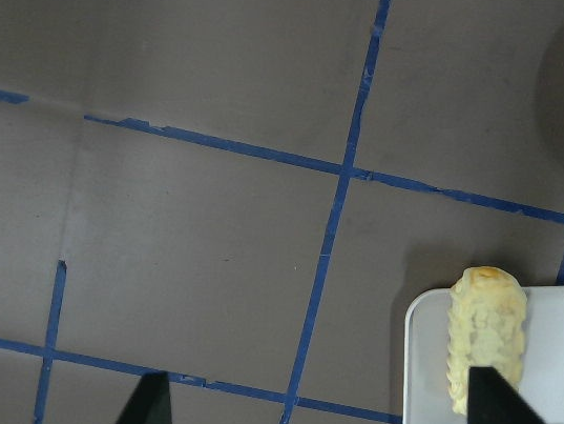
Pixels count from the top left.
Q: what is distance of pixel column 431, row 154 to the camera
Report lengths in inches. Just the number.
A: 18.2
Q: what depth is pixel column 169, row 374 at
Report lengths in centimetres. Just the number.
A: 48.9
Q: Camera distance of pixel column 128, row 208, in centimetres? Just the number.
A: 46.0
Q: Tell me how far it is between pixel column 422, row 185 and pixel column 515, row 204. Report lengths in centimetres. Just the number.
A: 9.3
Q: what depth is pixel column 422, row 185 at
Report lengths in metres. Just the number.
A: 0.467
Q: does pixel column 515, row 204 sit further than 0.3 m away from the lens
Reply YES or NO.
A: YES
